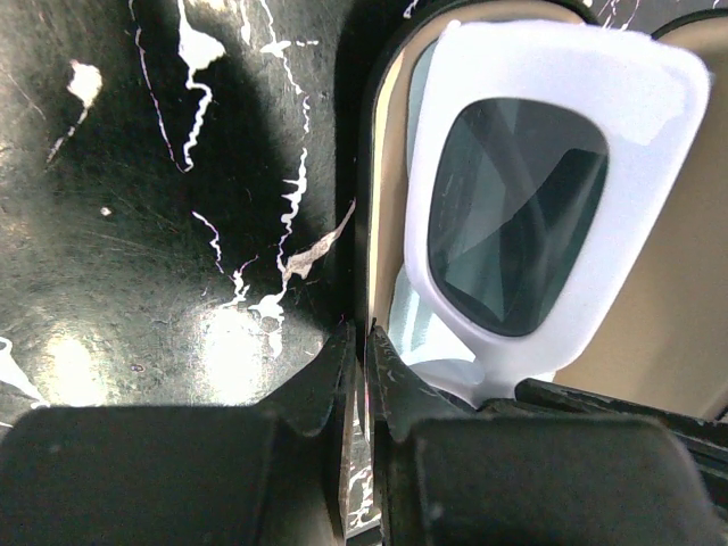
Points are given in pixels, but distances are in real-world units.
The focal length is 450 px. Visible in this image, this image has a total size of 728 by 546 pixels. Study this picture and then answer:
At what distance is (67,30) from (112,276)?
52 mm

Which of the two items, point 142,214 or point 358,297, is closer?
point 142,214

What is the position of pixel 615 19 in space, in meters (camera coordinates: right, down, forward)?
(0.070, -0.072, 0.122)

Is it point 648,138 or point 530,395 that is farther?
point 530,395

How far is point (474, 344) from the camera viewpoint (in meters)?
0.135

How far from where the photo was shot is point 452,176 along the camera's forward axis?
0.381ft

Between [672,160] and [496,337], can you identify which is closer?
[672,160]

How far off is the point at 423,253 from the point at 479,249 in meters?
0.016

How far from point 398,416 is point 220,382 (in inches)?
3.34

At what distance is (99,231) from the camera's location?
96mm

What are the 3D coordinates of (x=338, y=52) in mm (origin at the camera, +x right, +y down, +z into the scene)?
(-6, -48, 95)

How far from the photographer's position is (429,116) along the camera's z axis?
10.3 centimetres

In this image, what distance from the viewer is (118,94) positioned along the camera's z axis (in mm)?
82

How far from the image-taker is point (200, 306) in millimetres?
119

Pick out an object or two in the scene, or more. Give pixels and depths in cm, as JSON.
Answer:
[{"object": "sunglasses", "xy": [518, 205], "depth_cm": 11.6}, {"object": "open black case", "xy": [366, 228], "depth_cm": 11.3}]

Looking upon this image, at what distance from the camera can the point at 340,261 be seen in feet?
0.432

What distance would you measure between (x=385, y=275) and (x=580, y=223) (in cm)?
5.3

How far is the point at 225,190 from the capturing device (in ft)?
0.337
